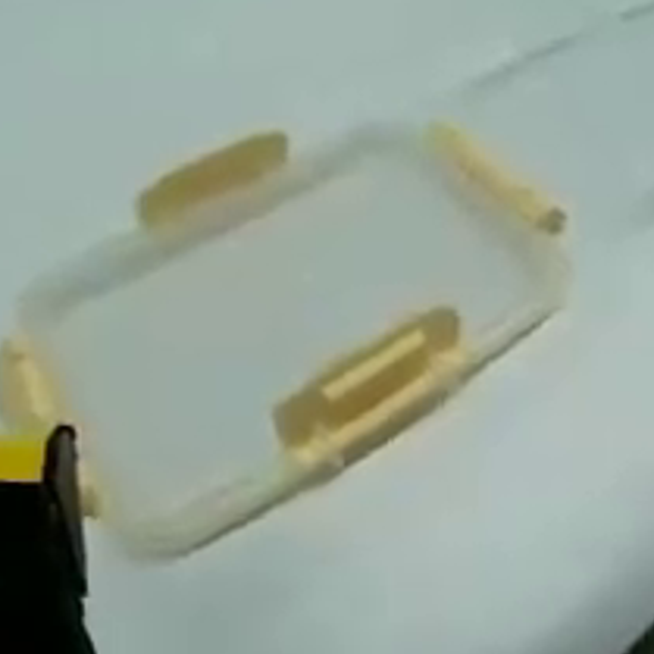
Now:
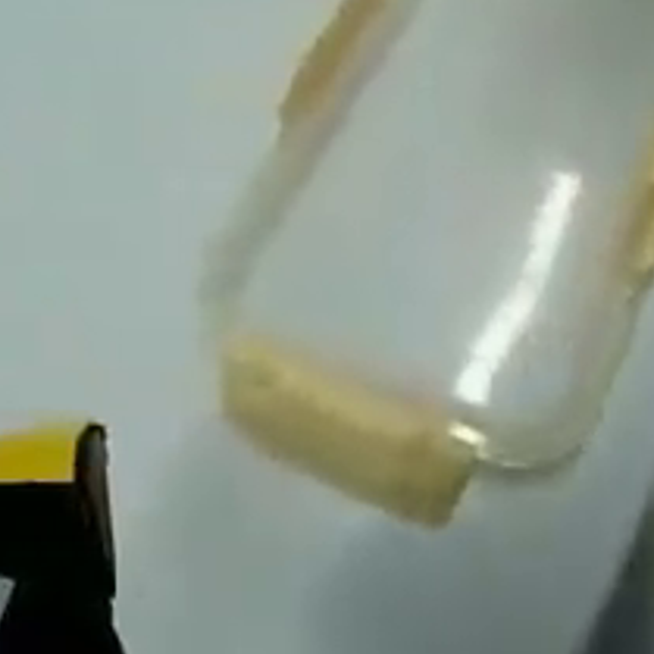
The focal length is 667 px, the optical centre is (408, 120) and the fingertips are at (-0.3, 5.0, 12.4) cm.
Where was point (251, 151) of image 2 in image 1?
[114, 226]
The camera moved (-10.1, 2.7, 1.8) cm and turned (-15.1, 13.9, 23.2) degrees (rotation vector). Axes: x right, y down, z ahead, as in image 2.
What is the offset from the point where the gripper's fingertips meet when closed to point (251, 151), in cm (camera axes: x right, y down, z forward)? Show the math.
Same point in image 1: (114, 226)
Lens distortion: significant, but it mostly cancels in the depth
Corrected for the turn = (114, 226) rotated by (15.1, -13.9, -23.2) degrees = (-48, 209)
Parallax in x = -48 - 251 = -299 px
Pixels from centre = -48 - 408 = -456 px
Depth = (focal length * move right - pixels from centre * move ahead) / parallax = (667 * (-10.1) - (-456) * 1.8) / (-299) = (-6736.7 - (-820.8)) / (-299) = -5915.9 / (-299) = 19.8 cm
Right of the camera = (x - centre x) * depth / focal length = (251 - 408) * 19.8 / 667 = -4.7 cm
Down from the camera = (y - centre y) * depth / focal length = (151 - 120) * 19.8 / 667 = 0.9 cm
Offset = (right, down, depth) - fingertips = (-4.7, 0.9, 19.8) - (-0.3, 5.0, 12.4) = (-4.4, -4.1, 7.4) cm
If I closed now, would that point be between the fingertips? no
